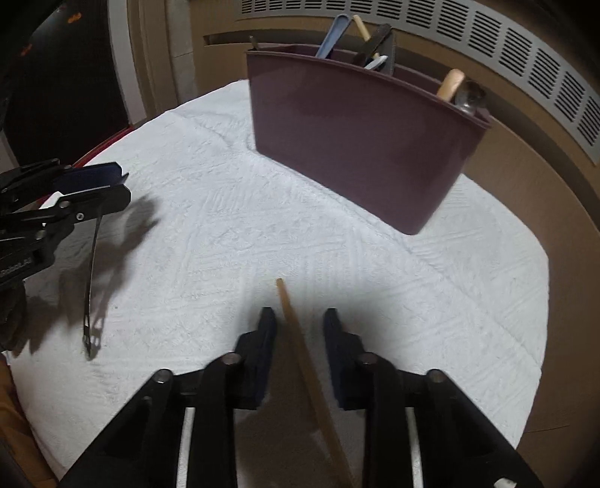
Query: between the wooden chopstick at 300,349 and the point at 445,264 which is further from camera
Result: point at 445,264
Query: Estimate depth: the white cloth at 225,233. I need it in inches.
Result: 6.2
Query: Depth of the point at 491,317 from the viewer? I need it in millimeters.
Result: 127
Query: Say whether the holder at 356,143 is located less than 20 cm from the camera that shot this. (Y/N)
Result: Y.
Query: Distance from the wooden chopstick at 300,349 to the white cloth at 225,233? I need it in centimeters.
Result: 9.3
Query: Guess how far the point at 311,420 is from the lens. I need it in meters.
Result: 0.097
